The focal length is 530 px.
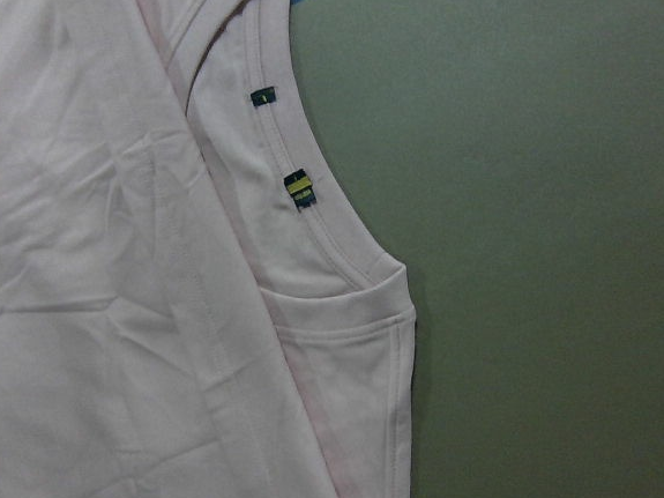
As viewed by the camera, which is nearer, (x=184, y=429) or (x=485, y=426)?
(x=485, y=426)

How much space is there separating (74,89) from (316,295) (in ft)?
0.583

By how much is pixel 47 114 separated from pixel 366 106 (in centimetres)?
18.1

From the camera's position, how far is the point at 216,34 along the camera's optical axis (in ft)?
0.911

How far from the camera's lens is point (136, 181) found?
0.940ft

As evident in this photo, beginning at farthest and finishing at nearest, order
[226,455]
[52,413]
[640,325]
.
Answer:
[52,413], [226,455], [640,325]

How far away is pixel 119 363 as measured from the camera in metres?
0.289

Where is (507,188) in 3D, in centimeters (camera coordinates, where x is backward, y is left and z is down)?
(-24.4, -8.0, -2.7)

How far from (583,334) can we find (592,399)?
29mm

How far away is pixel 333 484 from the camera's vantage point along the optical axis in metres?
0.260

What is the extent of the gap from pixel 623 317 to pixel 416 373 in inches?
3.70

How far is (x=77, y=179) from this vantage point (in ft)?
0.969

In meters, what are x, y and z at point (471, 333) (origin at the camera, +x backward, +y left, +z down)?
(-0.246, -0.065, 0.039)

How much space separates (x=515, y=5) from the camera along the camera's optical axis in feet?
0.798

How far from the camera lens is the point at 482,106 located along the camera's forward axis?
24.7 centimetres

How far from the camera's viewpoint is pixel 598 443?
233 mm

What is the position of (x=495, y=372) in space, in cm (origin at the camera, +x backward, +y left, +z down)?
(-24.4, -7.5, 5.7)

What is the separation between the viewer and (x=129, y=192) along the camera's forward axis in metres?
0.288

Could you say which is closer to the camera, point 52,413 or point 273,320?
point 273,320

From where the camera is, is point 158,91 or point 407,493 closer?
point 407,493

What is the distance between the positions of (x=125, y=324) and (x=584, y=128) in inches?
9.75

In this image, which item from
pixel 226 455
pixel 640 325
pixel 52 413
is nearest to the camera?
pixel 640 325

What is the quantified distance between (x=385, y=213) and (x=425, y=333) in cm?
6.0
